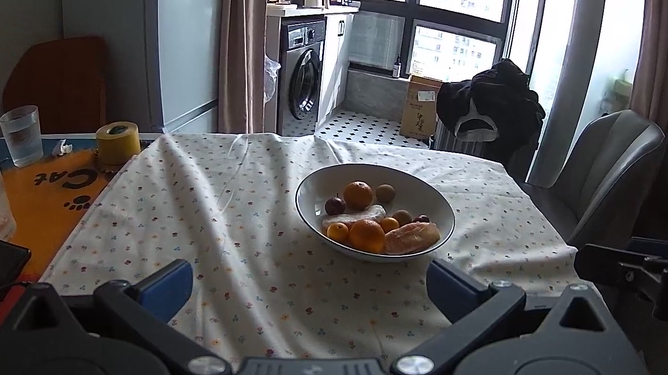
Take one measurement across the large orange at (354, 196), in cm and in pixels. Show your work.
Real size ~ 4.1 cm
Opposite edges: (343, 196), (373, 196)
Size in the image = 373 - 343 = 30 px
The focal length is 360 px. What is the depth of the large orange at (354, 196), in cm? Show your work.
Distance = focal length * real size / size in the image = 360 * 4.1 / 30 = 49.2 cm
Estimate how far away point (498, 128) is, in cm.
120.6
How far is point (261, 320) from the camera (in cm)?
31.1
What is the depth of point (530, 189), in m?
1.22
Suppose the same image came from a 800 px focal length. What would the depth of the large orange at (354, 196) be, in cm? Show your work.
Distance = focal length * real size / size in the image = 800 * 4.1 / 30 = 109.3 cm
